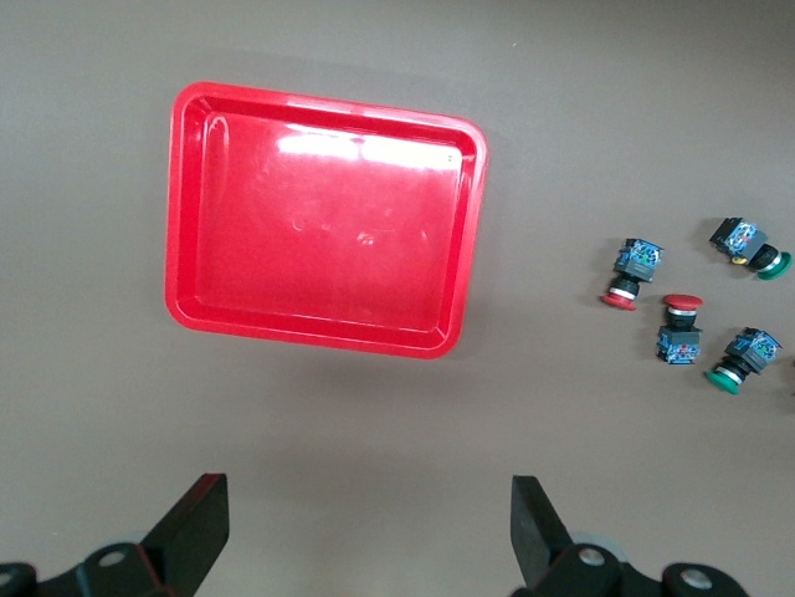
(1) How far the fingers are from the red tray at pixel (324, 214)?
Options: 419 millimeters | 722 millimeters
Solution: 419 millimeters
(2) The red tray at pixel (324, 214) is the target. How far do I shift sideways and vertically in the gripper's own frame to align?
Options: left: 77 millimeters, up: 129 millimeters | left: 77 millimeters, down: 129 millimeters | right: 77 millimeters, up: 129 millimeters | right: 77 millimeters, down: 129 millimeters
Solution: left: 77 millimeters, up: 129 millimeters
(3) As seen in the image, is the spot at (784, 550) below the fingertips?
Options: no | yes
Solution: yes
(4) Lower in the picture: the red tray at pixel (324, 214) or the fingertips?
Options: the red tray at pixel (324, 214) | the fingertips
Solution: the fingertips
